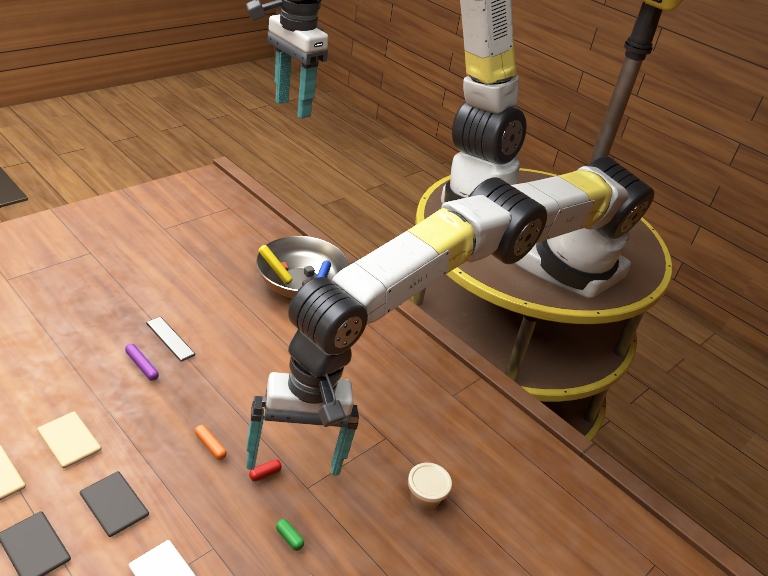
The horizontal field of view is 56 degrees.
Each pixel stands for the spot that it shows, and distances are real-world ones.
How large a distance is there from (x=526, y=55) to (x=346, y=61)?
123.4 centimetres

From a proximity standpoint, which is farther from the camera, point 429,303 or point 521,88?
point 521,88

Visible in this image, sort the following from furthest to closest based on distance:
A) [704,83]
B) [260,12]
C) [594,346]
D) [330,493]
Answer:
[704,83]
[594,346]
[260,12]
[330,493]

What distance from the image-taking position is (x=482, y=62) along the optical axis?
1.419 metres

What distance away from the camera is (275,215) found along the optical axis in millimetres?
1628

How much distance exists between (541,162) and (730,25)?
987mm

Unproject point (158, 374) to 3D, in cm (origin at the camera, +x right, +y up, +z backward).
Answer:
(-37.1, -14.2, -119.6)

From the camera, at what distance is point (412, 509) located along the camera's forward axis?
1.072 metres

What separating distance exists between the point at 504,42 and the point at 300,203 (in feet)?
6.391

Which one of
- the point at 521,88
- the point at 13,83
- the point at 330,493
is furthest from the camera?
the point at 13,83

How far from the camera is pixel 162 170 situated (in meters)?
3.316

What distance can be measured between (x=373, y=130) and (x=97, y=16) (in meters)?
1.497

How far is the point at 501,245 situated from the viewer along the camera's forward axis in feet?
3.444

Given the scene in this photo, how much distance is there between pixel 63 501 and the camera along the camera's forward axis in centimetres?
100.5

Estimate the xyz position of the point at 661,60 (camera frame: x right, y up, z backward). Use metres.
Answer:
(1.047, 0.858, -2.743)

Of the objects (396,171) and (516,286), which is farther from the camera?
(396,171)

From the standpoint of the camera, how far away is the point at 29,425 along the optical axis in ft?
3.597

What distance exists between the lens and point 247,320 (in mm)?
1345

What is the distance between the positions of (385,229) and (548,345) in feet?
5.246

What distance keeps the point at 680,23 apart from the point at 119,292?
7.388 feet

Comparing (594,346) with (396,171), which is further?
(396,171)

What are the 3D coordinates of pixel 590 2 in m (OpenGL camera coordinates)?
(0.816, 1.128, -2.872)

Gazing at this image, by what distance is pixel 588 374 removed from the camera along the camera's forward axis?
1.621 m
